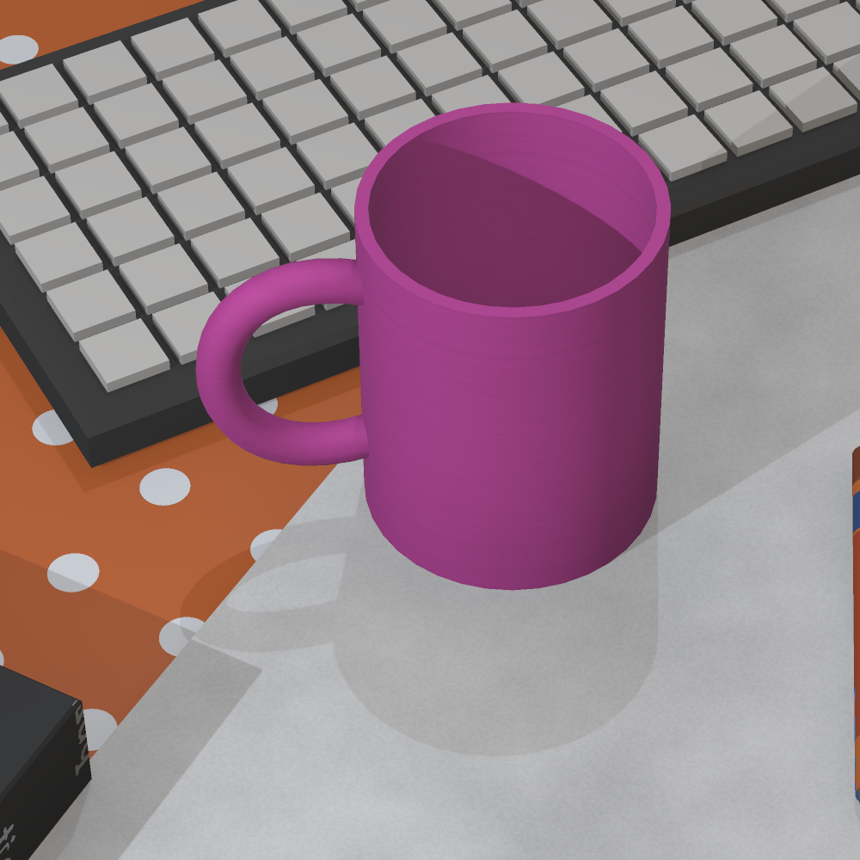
| the mug located at <480, 390> z distance from camera (millimetres) | 768 |
| nearer to lens (the point at <600, 167> / the point at <722, 42>) | point at <600, 167> |
| estimated depth of the point at <127, 116> (millimetres) | 905 |
| range to the point at <365, 483> (millimetres) | 832 |
| distance from camera to the point at <237, 472> (millimetres) | 843 |
| 3D distance between the point at <46, 147> and the mug located at <480, 390> (millimetres) | 178 |
| measured depth of the point at <813, 477> (millimetres) | 836 |
